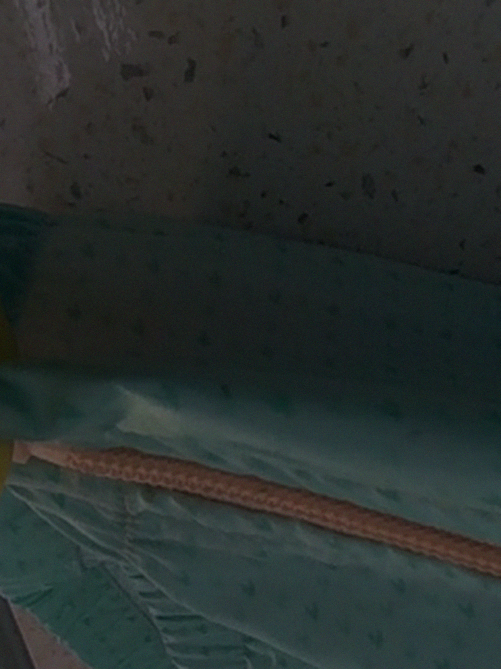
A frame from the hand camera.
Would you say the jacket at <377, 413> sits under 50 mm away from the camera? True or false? false
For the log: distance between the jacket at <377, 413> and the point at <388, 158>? approx. 80 mm
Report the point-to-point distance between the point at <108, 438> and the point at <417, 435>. approx. 31 mm
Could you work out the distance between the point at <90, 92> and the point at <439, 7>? approx. 63 mm
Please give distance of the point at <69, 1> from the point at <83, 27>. approx. 5 mm
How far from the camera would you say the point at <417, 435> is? approx. 80 mm
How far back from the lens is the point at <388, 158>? approx. 149 mm
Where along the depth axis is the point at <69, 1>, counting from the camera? approx. 144 mm
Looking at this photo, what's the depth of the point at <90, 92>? approx. 152 mm
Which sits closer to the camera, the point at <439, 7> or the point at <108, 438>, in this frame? the point at <108, 438>
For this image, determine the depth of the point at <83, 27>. approx. 146 mm
